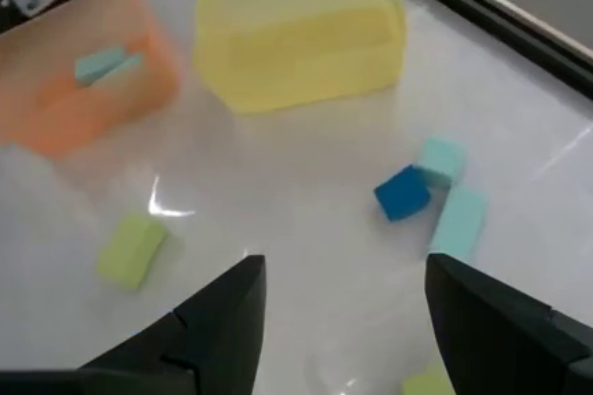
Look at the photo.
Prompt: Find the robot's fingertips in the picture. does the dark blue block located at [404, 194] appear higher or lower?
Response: The dark blue block located at [404, 194] is higher in the picture.

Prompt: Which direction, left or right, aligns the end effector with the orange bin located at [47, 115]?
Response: Left, I think.

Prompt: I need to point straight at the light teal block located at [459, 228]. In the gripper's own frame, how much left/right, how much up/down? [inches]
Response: In the gripper's own frame, pointing the fingers straight at the light teal block located at [459, 228] calls for a shift of 3.9 in right and 3.3 in down.

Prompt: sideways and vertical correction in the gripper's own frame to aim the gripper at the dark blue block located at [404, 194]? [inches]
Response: The alignment correction needed for the dark blue block located at [404, 194] in the gripper's own frame is 2.4 in right and 2.5 in down.

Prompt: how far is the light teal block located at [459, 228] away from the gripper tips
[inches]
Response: About 10.1 in straight-line.

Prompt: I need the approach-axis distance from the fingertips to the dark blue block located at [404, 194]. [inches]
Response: 9.5 in ahead.

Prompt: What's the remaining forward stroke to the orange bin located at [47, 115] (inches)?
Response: Looks like 13.0 in.

